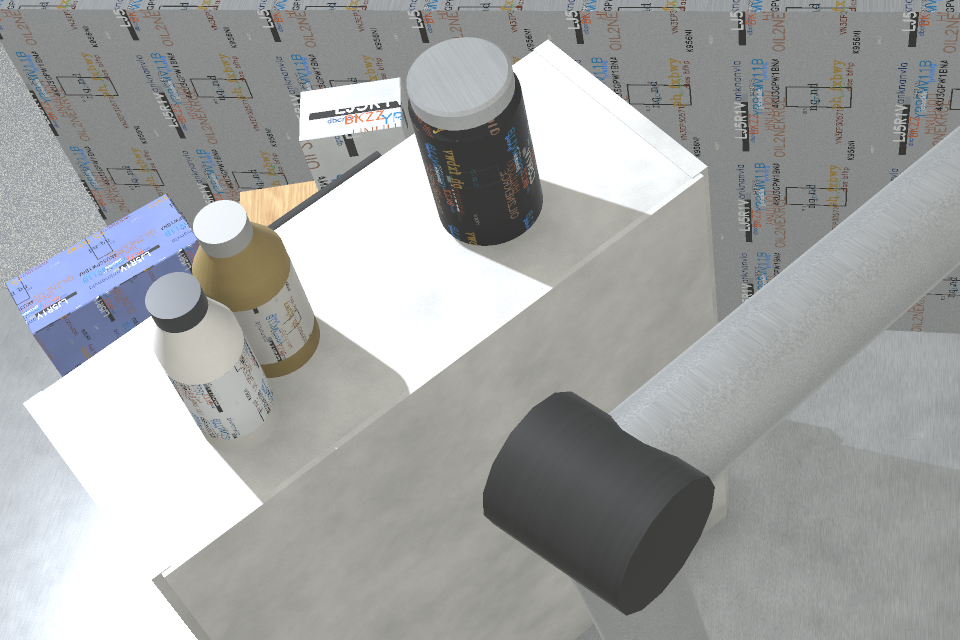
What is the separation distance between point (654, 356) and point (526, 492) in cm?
48.9

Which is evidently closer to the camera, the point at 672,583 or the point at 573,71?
the point at 672,583

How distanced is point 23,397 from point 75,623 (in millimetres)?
257

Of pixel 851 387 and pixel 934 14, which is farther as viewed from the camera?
pixel 934 14

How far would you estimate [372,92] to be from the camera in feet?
4.692

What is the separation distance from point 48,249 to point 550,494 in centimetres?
232.3

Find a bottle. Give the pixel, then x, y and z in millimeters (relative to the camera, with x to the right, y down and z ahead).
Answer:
(255, 286), at (-123, -18, 864)

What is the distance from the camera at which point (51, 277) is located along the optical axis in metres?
1.311

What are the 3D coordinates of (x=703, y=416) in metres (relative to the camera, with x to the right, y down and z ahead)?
(0.087, 0.038, 0.612)

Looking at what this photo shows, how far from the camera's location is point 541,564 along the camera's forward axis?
1.162 metres

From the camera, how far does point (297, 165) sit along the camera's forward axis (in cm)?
184.1

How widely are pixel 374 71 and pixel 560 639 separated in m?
0.688

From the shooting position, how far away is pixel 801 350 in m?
0.635

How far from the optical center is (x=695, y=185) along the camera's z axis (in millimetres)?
966

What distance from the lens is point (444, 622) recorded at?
112.0 cm

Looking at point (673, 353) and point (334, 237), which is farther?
point (673, 353)

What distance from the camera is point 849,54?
1544 mm

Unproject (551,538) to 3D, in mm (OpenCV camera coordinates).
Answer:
(27, 82, 592)
